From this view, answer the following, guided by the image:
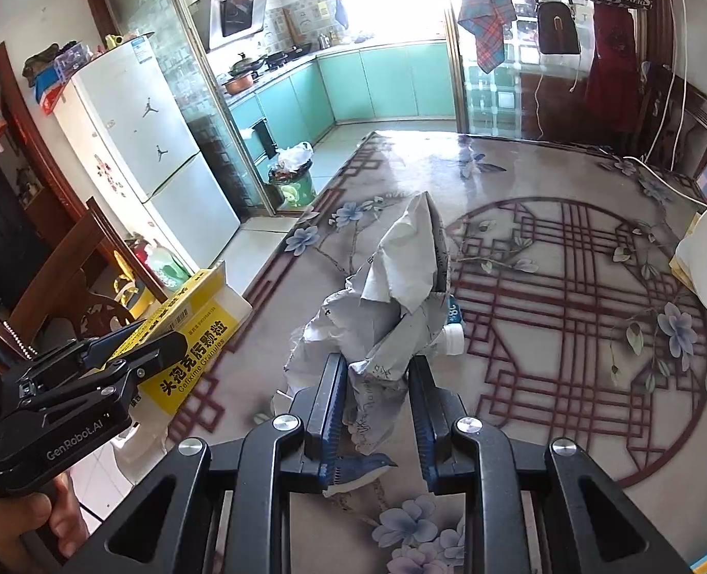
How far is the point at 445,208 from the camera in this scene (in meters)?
0.467

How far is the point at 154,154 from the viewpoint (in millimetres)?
1319

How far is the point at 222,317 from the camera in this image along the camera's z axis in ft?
0.661

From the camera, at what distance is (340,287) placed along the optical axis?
0.419m

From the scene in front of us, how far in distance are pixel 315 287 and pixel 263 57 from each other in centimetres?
247.8

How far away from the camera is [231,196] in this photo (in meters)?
1.979

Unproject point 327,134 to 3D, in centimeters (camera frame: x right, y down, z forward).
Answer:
(-26.2, -142.0, 270.3)

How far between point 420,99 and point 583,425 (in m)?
2.719

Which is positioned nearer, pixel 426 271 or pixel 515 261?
pixel 426 271

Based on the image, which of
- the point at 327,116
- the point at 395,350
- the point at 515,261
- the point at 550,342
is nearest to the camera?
the point at 395,350

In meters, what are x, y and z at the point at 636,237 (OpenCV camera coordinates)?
(0.423, -0.073, 0.328)

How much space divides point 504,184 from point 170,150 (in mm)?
1658

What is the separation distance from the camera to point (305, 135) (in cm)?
245.7

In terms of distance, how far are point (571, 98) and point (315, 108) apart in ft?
7.376

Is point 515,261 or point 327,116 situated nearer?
point 515,261

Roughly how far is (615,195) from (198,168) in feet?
6.221

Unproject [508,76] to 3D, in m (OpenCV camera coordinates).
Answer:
(0.531, -0.739, 0.825)

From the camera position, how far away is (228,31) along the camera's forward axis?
180.7 cm

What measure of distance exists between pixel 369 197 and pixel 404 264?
45.0cm

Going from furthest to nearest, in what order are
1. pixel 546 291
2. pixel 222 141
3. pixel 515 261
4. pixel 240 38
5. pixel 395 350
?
pixel 240 38 > pixel 222 141 > pixel 515 261 > pixel 546 291 > pixel 395 350

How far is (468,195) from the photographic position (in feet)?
1.559

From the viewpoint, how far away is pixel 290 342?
0.382 meters

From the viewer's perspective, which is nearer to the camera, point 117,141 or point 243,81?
point 117,141
